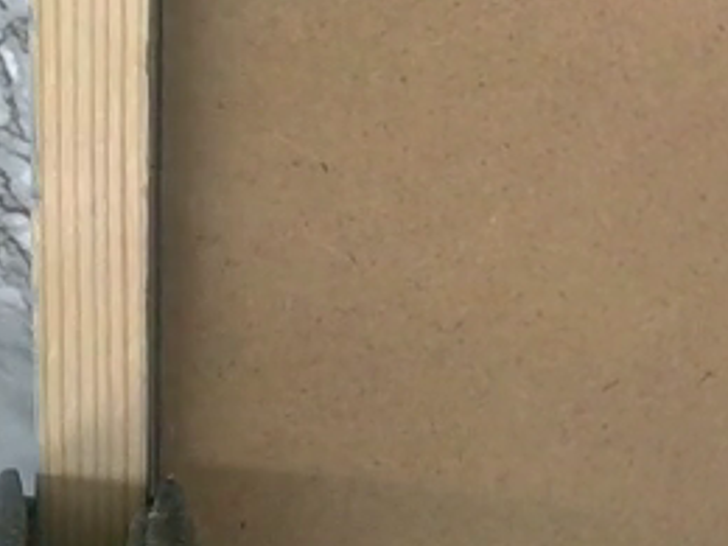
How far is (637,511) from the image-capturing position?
0.595ft

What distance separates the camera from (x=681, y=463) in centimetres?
18.1

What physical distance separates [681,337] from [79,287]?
0.10 meters

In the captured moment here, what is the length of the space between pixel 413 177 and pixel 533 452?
47 mm

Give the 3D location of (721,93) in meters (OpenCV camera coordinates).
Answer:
(0.051, -0.026, 0.174)

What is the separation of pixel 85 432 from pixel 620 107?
0.10m

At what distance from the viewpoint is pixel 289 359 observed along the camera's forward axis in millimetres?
174

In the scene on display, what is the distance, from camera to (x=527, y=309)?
17.6 cm

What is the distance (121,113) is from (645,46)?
0.09 m

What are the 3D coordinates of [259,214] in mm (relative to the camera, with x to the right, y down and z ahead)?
(-16, -9, 171)

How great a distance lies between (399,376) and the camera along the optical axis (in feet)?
0.58

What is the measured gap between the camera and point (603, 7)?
0.560ft

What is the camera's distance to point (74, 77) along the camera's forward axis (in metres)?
0.12

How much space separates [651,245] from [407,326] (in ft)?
0.12

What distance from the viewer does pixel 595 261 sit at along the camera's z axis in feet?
0.58

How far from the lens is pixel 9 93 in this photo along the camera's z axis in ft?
1.03

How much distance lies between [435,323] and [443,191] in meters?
0.02

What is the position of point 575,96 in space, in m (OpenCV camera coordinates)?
(0.030, -0.026, 0.172)
